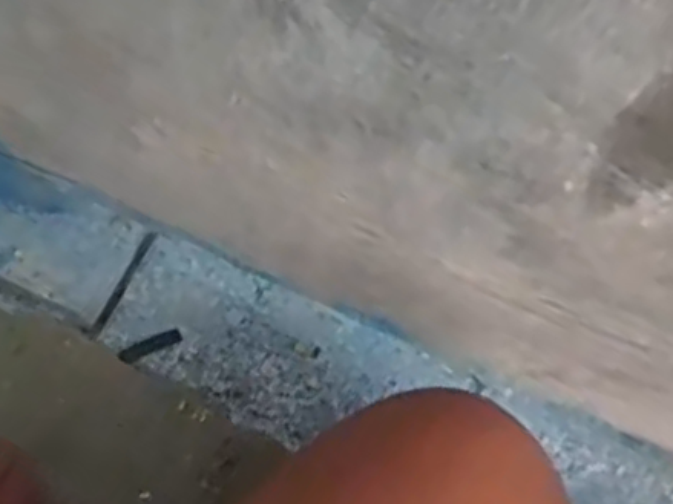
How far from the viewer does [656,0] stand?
389 millimetres

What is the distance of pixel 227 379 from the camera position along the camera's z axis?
2.573 ft

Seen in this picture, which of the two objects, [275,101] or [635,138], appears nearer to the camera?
[635,138]

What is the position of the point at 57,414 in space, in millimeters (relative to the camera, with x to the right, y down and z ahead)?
(-234, 135, 739)

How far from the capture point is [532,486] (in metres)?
0.590

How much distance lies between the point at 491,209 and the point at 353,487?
0.197 m

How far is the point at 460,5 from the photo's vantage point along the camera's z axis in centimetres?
43.5

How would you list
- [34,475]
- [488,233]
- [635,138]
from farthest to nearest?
[34,475] → [488,233] → [635,138]

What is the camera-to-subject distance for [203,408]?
2.488ft

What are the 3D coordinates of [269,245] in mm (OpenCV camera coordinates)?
(-60, -6, 772)

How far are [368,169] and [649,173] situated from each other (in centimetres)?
17.6

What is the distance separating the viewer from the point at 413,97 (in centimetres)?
51.0

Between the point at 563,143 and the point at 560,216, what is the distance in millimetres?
68

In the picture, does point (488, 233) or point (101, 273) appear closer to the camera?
point (488, 233)

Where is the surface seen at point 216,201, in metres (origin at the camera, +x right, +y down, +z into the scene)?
(-0.100, -0.042, 0.736)

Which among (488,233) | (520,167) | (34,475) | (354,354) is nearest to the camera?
(520,167)

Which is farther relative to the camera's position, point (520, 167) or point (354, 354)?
point (354, 354)

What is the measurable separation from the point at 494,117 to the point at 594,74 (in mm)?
70

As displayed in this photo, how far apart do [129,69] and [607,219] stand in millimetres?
320

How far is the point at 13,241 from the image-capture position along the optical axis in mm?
801

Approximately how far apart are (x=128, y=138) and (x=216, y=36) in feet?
0.634

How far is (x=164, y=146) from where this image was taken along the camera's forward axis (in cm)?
68.5

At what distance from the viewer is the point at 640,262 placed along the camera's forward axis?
0.561 metres
